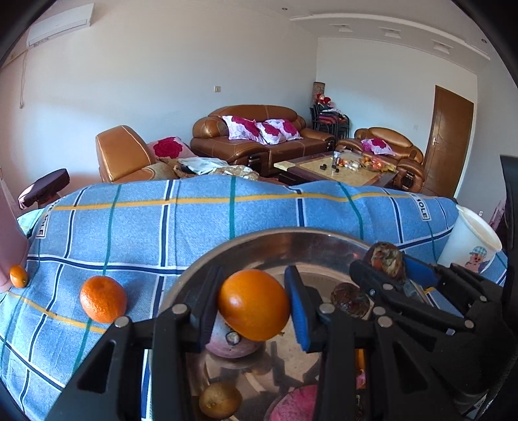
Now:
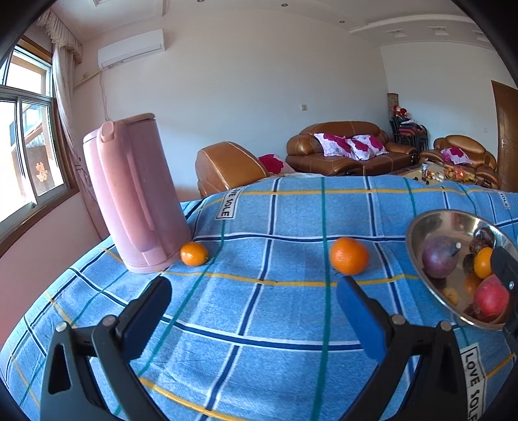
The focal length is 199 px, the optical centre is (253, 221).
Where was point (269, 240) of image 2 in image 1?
[61, 265]
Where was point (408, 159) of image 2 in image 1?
[323, 145]
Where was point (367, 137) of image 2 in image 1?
[281, 121]
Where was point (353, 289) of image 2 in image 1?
on the gripper
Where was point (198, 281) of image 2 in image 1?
[17, 305]
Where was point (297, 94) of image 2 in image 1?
[212, 75]
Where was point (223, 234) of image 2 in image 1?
[39, 254]
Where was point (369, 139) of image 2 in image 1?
[283, 123]
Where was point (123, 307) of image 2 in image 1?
out of view
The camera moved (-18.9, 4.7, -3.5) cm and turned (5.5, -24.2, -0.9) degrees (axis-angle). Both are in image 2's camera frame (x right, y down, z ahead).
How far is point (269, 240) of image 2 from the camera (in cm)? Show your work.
In image 1: (61, 265)
Lens distortion: too large to triangulate
Depth by eye ~ 27.9 cm
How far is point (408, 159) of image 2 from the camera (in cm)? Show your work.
In image 1: (323, 145)
Lens distortion: too large to triangulate
Depth by eye ~ 227.1 cm
